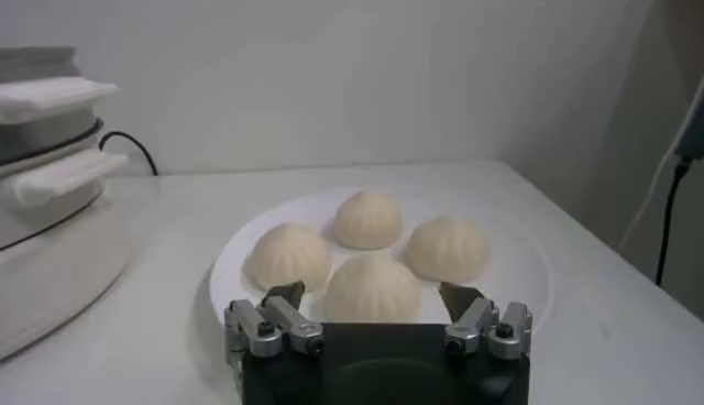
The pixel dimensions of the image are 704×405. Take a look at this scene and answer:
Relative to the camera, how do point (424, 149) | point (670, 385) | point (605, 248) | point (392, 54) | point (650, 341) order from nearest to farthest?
point (670, 385), point (650, 341), point (605, 248), point (392, 54), point (424, 149)

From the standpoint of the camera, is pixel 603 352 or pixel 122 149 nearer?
pixel 603 352

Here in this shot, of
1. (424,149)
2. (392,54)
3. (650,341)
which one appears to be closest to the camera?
(650,341)

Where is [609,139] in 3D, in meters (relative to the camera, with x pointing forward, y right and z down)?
(0.638, 0.448, -0.119)

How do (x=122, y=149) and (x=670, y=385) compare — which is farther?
(x=122, y=149)

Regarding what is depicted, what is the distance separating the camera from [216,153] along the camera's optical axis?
62.0 centimetres

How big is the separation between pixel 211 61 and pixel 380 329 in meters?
0.539

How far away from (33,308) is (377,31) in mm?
518

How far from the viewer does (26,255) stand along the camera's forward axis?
0.868ft

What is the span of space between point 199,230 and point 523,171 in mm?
546

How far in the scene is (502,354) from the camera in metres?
0.142

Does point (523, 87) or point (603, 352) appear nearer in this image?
point (603, 352)

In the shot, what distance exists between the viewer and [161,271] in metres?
0.376

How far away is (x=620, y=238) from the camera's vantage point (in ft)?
2.380

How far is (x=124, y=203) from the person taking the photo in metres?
0.527

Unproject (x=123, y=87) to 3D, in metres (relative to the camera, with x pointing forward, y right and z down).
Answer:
(0.571, -0.367, -0.188)

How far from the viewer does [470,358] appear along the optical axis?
5.59 inches

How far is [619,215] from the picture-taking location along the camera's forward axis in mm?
704

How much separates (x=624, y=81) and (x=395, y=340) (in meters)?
0.669

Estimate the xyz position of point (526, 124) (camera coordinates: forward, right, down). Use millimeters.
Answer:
(620, 291, -140)

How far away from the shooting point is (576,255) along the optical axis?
0.383 m

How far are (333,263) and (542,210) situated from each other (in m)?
0.290

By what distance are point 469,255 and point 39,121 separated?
35.6 centimetres
